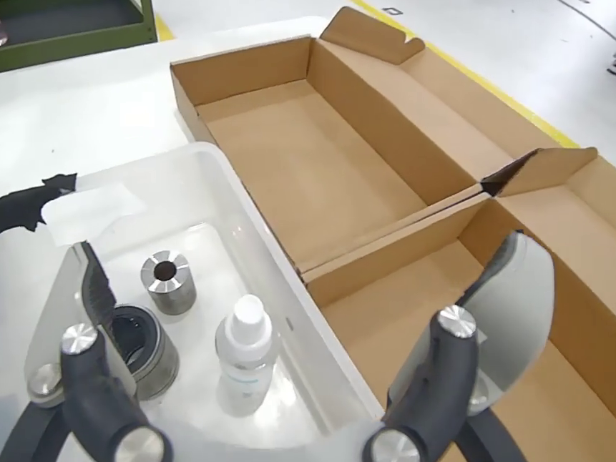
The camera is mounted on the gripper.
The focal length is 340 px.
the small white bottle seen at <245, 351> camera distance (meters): 0.184
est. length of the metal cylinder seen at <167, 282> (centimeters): 5.8
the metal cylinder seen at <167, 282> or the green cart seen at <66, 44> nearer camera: metal cylinder
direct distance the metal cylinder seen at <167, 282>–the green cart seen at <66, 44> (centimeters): 90.7
